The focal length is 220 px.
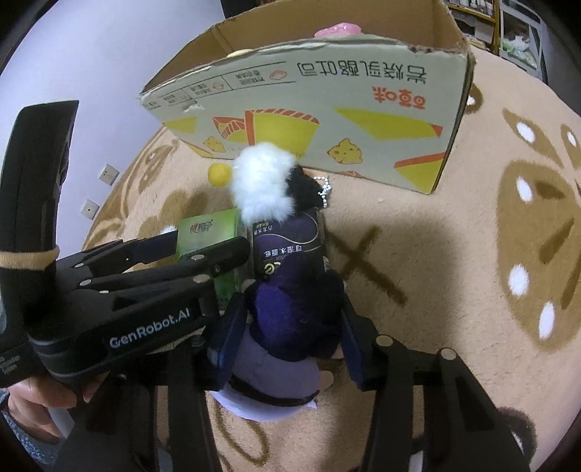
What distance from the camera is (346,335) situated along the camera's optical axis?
84mm

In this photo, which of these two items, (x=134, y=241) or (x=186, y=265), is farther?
(x=134, y=241)

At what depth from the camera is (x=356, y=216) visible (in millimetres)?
151

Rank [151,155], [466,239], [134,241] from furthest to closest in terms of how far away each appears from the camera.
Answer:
[151,155] → [134,241] → [466,239]

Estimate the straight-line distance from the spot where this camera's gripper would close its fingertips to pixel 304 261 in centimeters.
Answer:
3.2

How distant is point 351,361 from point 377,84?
4.52 inches

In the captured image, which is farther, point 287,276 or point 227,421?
point 227,421

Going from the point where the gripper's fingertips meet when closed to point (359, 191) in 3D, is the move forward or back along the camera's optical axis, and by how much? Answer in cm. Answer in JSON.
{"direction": "forward", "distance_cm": 2.7}

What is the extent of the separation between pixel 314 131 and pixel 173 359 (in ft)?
0.452

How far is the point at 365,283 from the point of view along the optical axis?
134mm

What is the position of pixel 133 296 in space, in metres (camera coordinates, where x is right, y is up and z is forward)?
(-0.062, -0.022, 0.072)

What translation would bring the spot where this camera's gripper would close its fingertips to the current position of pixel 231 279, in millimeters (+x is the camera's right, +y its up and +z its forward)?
(-38, 12, 8)

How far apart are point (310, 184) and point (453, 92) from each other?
0.104 meters

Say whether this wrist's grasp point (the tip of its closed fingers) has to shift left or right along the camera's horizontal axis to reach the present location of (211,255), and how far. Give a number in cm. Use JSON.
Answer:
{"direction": "left", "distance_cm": 4.5}

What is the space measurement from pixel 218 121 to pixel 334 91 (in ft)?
0.328

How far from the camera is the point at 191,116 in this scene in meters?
0.150

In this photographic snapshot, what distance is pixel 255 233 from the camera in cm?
14.7

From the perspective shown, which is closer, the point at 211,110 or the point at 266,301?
the point at 266,301

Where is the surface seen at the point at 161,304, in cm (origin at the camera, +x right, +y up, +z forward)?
(-4.8, -2.3, 7.1)

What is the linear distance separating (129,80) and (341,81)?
1.165 m

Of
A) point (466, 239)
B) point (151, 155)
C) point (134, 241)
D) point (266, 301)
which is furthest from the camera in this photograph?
point (151, 155)

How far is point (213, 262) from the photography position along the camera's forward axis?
117 millimetres

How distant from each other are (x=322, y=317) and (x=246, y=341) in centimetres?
3.6

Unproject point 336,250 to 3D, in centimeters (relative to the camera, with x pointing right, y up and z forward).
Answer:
(3.1, -0.6, 14.9)

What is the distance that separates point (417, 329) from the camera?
112mm

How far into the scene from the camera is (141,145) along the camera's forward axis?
0.885m

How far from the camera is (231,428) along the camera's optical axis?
124 mm
